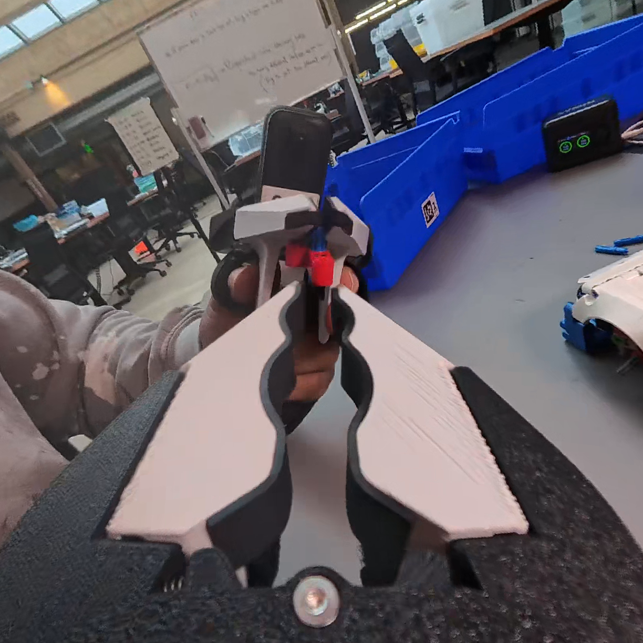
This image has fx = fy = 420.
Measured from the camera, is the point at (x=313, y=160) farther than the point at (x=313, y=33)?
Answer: no
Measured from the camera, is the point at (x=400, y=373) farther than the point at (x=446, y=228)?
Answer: no
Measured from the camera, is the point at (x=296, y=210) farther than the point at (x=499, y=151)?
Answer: no
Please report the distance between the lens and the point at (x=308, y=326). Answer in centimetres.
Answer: 21.1 cm
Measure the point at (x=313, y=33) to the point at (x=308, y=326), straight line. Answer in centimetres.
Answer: 251.9 cm
